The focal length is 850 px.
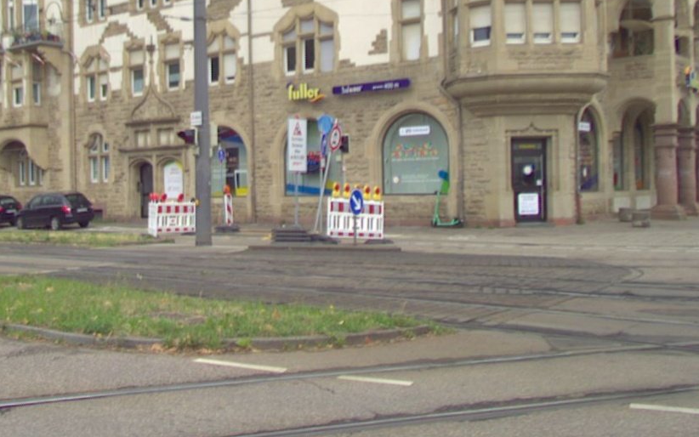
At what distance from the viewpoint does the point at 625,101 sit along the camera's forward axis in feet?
102

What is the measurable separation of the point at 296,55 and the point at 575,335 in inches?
944

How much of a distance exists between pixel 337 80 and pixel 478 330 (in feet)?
73.0

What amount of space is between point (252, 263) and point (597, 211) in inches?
657

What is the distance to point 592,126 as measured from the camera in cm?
3086

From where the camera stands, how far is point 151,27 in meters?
35.4

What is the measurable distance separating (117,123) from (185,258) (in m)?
20.4

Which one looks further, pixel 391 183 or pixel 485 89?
pixel 391 183

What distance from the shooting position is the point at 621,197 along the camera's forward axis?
1279 inches

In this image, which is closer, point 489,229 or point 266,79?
point 489,229

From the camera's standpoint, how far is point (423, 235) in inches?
1017

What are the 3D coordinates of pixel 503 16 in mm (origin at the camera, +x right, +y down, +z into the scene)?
(4478, -5869, 26353)

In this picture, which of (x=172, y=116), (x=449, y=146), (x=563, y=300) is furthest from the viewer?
(x=172, y=116)

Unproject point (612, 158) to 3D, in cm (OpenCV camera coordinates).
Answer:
(893, -205, 3163)

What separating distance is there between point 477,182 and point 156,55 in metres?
15.3

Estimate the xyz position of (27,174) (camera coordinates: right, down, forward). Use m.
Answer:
(-16.03, -2.09, 40.46)

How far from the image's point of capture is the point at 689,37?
32346 millimetres

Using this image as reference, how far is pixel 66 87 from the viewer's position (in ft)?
125

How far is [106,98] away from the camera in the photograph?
37.0 meters

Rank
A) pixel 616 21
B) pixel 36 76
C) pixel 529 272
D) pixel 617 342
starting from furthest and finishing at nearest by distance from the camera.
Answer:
pixel 36 76 → pixel 616 21 → pixel 529 272 → pixel 617 342

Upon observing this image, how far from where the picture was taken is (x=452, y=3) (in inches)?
1094

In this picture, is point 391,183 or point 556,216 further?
point 391,183

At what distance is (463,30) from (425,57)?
6.95 ft
